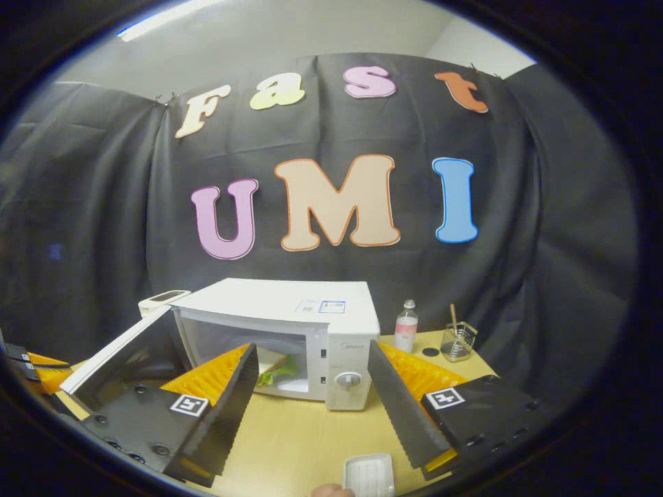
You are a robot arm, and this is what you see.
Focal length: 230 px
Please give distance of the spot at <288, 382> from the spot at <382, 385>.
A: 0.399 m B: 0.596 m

A

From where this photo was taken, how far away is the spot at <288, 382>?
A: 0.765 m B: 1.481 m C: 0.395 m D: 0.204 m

C

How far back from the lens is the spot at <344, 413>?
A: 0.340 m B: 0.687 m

A

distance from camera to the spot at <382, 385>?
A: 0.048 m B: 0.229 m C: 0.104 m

C

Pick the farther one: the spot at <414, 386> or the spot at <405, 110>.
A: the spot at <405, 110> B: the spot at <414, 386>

A

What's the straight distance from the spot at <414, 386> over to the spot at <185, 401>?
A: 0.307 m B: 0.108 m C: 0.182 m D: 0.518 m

B

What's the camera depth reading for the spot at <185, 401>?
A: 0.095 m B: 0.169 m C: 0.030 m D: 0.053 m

D

